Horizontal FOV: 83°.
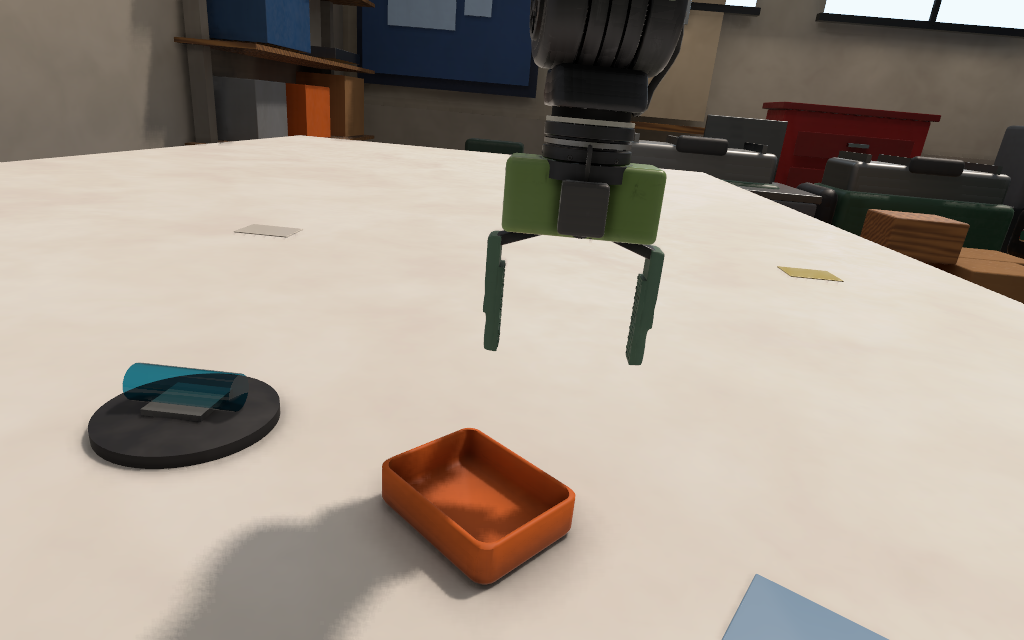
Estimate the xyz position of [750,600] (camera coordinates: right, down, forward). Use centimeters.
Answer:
(16.5, 19.4, 40.3)

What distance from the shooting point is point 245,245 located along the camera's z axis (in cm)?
119.1

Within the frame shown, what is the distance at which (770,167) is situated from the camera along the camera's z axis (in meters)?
4.649

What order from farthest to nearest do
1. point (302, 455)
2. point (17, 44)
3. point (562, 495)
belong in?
point (17, 44) > point (302, 455) > point (562, 495)

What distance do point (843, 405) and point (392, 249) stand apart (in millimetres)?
898

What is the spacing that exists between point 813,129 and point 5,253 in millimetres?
7080

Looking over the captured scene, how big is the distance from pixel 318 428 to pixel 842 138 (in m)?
7.154

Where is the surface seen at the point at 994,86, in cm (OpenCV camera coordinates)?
(582.5, -281.9, 704.5)

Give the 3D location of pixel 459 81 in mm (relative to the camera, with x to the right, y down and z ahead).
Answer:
(-652, -2961, 7246)

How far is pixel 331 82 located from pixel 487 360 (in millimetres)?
6195

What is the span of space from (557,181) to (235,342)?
0.523 meters

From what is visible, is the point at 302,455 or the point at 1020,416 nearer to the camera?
the point at 302,455

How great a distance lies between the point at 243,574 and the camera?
391 mm

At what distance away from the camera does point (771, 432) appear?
63.7 centimetres

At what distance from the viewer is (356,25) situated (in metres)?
7.317

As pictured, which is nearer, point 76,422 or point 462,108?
point 76,422

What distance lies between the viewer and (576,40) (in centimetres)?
36.4

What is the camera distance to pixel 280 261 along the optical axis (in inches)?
43.40

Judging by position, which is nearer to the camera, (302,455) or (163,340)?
(302,455)

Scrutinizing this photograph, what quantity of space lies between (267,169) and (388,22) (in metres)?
5.596

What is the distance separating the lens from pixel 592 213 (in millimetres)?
391

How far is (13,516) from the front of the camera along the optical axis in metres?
0.423

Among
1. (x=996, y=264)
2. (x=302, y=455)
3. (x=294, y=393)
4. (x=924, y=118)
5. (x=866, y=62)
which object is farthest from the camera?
(x=866, y=62)
